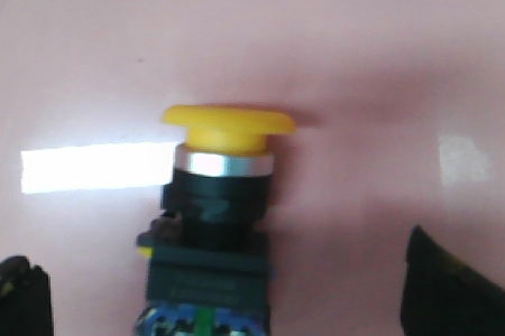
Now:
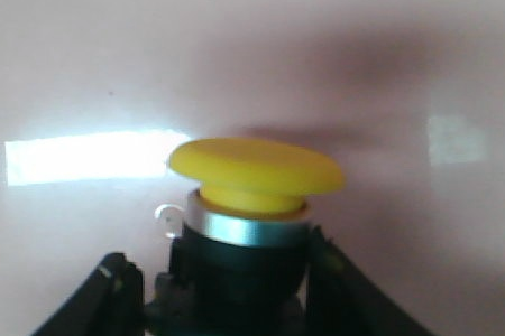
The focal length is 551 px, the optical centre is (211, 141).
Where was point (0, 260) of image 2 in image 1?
[14, 215]
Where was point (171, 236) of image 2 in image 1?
hidden
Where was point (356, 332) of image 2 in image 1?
on the gripper
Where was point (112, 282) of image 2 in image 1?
on the gripper
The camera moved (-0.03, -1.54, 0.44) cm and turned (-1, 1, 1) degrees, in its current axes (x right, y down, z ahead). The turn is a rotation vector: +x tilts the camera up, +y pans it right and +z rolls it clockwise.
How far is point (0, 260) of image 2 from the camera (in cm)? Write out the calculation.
Match in image 1: (14, 215)
Lens distortion: small
With the camera's turn undone = (14, 215) rotated by (1, -1, -1) degrees = (5, 209)
Disparity in y = 209 − 260 = -51 px
Pixels from centre = 209 − 141 = 68 px
Depth = (focal length × move down − pixels from centre × move ahead) ÷ disparity = (551 × (-1.54) − 68 × 0.44) ÷ (-51) = (-848.54 − 29.92) ÷ (-51) = -878.46 ÷ (-51) = 17.2 cm
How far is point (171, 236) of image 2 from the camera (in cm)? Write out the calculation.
Match in image 1: hidden, so can't triangulate
Depth by eye ≈ 17.0 cm
